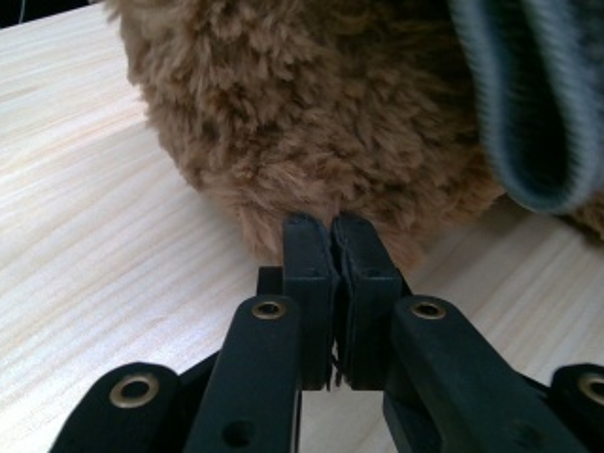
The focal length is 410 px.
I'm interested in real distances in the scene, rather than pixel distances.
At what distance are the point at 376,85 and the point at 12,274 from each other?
0.142 meters

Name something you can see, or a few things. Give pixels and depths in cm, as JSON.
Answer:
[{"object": "brown fur", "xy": [314, 114], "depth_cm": 9.7}]

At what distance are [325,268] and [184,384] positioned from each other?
0.033 meters

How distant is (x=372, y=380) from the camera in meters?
0.080

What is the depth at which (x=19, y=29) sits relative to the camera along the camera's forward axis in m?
0.306

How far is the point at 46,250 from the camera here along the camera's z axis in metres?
0.154

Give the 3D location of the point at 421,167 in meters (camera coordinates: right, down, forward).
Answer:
(0.034, -0.017, 0.117)

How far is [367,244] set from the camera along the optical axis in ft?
0.285

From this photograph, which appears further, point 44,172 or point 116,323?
point 44,172

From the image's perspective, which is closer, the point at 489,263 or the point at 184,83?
the point at 184,83

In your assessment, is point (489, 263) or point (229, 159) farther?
point (489, 263)

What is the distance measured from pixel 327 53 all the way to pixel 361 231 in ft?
0.134

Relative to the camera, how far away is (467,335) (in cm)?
6.4

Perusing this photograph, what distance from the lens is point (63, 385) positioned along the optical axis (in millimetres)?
119

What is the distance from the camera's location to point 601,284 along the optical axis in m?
0.145

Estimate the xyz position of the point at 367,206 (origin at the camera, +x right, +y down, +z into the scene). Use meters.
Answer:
(0.017, -0.005, 0.106)

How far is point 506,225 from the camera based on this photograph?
163 mm

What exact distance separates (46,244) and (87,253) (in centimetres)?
1.9
